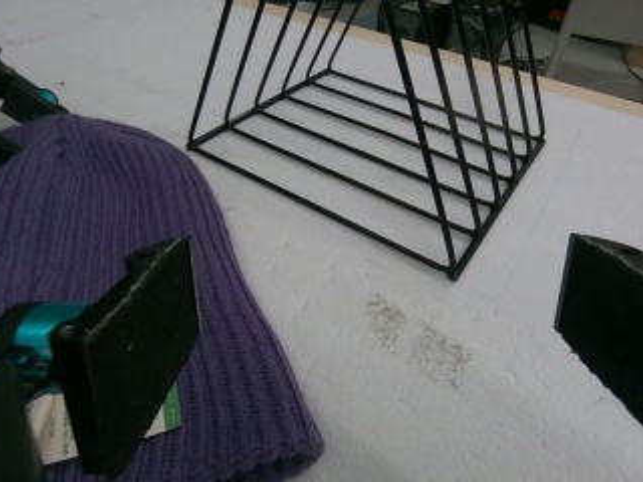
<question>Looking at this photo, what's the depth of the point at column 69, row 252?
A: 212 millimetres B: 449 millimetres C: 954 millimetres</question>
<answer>A</answer>
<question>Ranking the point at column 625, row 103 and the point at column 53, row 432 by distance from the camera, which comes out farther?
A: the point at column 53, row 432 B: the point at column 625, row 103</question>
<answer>B</answer>
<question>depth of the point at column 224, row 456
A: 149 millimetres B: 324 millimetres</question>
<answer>A</answer>
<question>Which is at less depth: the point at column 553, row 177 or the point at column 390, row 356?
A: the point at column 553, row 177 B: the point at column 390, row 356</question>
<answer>B</answer>
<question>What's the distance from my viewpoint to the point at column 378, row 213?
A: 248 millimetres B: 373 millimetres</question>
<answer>A</answer>
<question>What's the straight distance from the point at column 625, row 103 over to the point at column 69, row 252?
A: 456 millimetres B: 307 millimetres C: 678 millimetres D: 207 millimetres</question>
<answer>A</answer>
